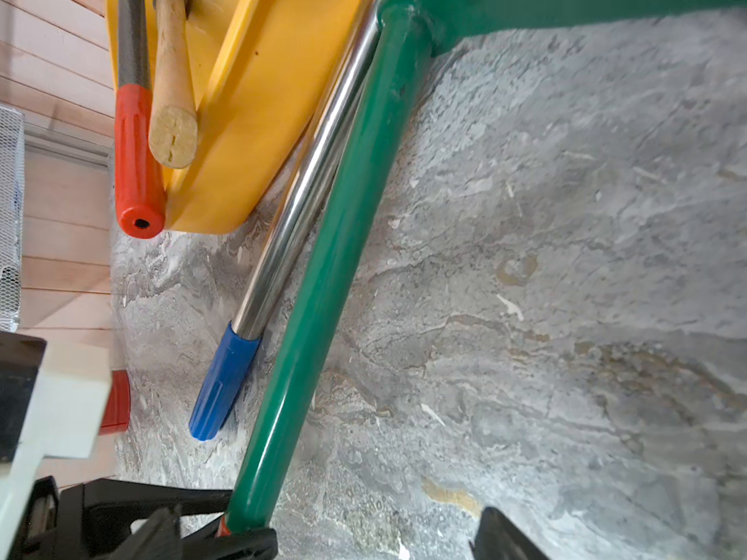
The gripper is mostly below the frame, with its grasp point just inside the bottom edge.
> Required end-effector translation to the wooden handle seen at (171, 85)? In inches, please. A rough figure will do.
It's 3 inches left, 4 inches up and 6 inches forward.
